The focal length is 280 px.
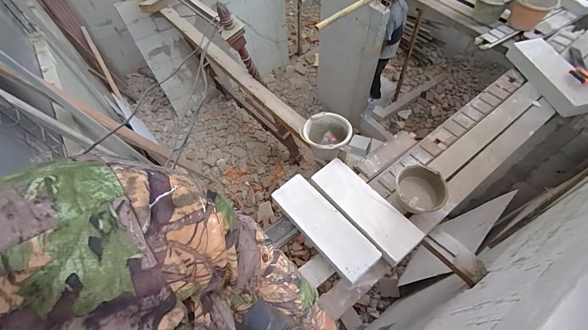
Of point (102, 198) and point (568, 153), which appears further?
point (568, 153)

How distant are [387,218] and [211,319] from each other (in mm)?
1171

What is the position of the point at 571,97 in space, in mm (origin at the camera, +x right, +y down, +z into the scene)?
(1671, -408, 1683)

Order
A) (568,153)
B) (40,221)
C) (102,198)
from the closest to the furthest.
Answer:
1. (40,221)
2. (102,198)
3. (568,153)

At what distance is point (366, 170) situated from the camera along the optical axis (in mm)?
1711

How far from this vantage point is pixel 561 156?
2.106 m

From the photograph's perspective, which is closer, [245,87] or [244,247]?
[244,247]

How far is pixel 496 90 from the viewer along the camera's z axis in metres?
1.911

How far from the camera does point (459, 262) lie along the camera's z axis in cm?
143.9

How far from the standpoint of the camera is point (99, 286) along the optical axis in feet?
0.515

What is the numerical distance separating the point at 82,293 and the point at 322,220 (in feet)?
4.437

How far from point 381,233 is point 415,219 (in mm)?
303

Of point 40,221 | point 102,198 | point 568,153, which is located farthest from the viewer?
point 568,153

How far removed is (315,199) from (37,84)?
1.808 metres

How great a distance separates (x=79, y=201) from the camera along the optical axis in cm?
15.8

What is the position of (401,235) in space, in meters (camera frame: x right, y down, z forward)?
(0.517, 0.341, 1.344)

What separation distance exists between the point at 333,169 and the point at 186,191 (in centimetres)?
139.6

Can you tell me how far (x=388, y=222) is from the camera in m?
1.388

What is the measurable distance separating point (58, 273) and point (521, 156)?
295.3 cm

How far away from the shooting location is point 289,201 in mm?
1551

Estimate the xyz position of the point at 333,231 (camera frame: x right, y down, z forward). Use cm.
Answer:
(20.1, 34.0, 142.1)

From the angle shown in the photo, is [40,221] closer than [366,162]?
Yes

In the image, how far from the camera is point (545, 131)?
6.436 ft
